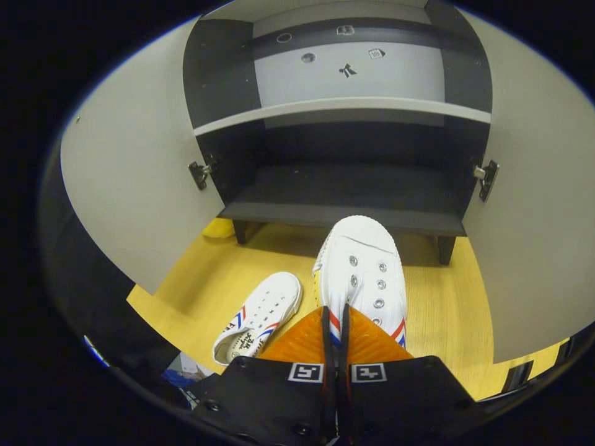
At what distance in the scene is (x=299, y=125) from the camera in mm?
466

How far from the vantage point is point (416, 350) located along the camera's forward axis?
0.197 meters

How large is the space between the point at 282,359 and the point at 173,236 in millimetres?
306

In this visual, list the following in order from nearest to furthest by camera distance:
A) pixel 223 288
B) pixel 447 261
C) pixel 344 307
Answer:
pixel 344 307 → pixel 447 261 → pixel 223 288

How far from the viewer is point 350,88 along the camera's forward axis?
1.224ft

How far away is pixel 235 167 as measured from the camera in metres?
0.421

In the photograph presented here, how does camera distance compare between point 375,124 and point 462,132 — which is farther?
point 375,124

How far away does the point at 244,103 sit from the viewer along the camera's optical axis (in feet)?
1.357

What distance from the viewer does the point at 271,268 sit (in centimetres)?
40.6

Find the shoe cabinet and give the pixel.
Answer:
[341,205]

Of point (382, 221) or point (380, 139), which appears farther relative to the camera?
point (380, 139)

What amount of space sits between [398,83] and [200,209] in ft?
1.803

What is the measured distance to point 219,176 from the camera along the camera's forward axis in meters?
0.381

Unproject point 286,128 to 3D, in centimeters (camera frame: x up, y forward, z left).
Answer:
(29.0, 47.9, 4.1)

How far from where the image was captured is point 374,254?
0.518 feet

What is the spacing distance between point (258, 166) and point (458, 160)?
1.520ft

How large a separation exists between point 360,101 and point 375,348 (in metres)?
0.253

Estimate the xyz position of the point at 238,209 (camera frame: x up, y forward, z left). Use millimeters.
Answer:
(31, 395, 124)
